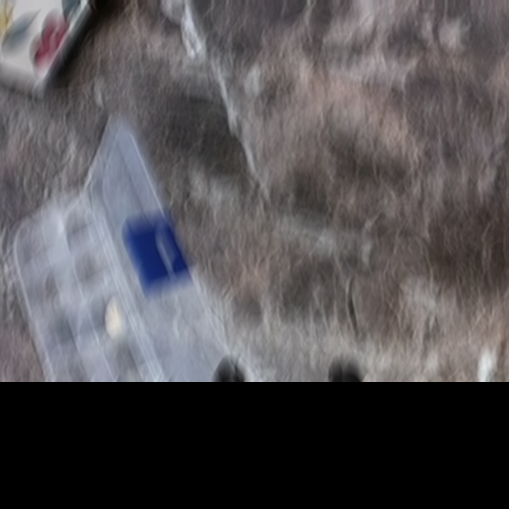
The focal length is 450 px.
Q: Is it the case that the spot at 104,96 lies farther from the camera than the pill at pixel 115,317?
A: yes
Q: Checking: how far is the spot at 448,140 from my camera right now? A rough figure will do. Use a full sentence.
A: The spot at 448,140 sits 20 cm from the camera.
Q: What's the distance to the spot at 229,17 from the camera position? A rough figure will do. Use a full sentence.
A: The photo places the spot at 229,17 at a depth of 25 cm.
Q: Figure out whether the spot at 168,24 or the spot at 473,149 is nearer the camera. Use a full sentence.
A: The nearer to the camera, of the spot at 473,149 and the spot at 168,24, is the spot at 473,149.
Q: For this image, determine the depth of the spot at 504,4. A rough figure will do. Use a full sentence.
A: The spot at 504,4 has a depth from the camera of 20 cm.
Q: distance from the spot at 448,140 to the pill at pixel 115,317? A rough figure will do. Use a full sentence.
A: The Euclidean distance from the spot at 448,140 to the pill at pixel 115,317 measures 19 cm.
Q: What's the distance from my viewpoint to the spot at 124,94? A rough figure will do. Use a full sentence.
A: The estimated depth of the spot at 124,94 from the camera is 26 cm.
